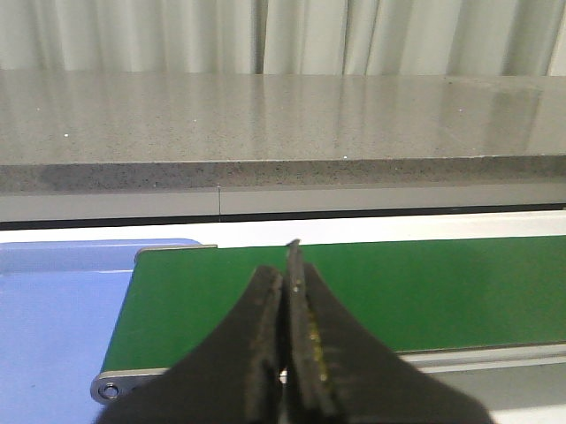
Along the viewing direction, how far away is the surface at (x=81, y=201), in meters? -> 0.59 meters
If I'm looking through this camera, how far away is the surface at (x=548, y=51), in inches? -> 47 inches
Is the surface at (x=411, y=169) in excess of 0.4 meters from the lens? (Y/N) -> Y
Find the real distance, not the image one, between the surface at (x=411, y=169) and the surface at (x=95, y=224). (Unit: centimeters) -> 45 centimeters
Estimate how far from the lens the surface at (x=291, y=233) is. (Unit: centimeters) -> 59 centimeters
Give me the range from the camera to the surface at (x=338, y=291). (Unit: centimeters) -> 38 centimeters
